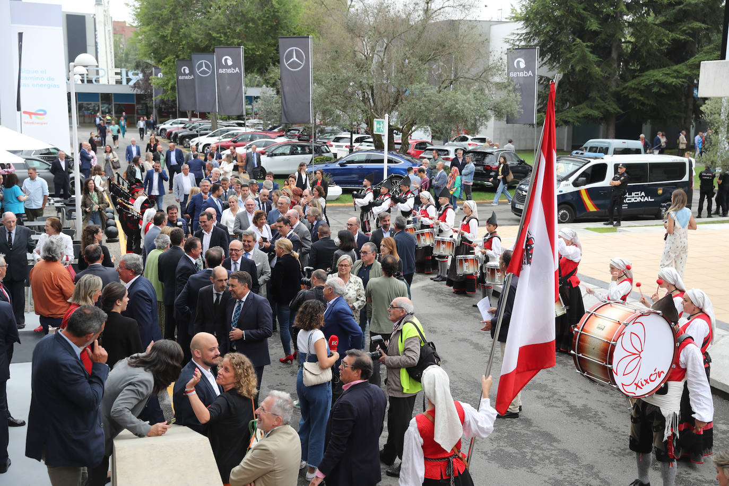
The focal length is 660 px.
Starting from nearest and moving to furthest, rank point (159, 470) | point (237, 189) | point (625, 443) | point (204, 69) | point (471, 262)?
point (159, 470) → point (625, 443) → point (471, 262) → point (237, 189) → point (204, 69)

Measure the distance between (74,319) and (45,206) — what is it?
1556 centimetres

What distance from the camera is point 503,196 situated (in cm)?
2745

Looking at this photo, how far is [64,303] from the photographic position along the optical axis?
7895 millimetres

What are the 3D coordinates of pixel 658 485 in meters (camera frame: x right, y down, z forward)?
(2.80, 2.31, 6.31)

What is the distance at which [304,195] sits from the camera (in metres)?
13.1

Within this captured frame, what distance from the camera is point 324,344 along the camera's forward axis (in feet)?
19.8

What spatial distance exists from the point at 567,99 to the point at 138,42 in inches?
1199

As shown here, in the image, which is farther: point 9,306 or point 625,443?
point 625,443

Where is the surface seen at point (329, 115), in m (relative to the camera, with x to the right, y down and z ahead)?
(-1.59, -5.74, 29.83)

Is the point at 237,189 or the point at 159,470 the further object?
the point at 237,189

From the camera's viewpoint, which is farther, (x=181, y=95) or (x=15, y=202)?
(x=181, y=95)

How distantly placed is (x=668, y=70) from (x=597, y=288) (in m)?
32.5

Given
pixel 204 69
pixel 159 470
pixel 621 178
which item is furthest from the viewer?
pixel 204 69

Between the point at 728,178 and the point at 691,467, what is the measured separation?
18.5 meters

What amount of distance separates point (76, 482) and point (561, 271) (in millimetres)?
6875

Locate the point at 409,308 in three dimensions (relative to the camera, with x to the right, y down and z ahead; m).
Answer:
(0.43, 0.62, 6.25)

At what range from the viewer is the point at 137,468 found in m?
3.54

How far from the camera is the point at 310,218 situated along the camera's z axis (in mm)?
11188

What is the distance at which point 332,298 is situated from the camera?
6879mm

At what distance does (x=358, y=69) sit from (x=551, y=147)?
25.4 m

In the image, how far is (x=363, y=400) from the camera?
5.04 m

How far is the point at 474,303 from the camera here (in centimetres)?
1237
